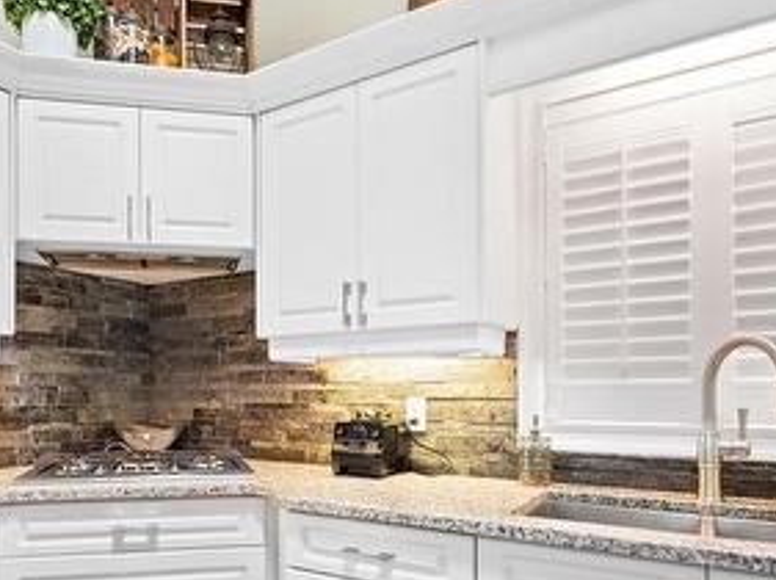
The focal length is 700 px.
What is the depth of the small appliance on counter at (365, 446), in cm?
233.6
